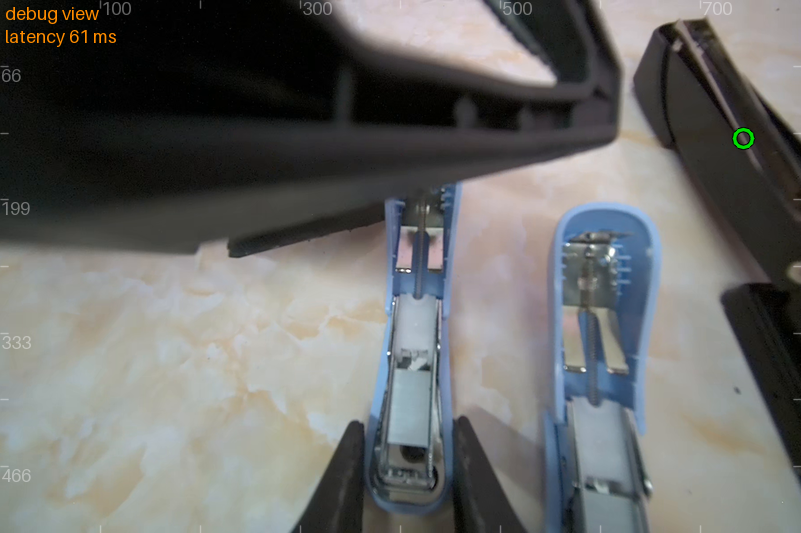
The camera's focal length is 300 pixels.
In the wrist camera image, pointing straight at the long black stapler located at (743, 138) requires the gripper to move up.
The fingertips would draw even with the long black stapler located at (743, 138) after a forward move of 2.3 inches.
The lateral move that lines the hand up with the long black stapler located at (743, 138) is 5.1 inches to the right.
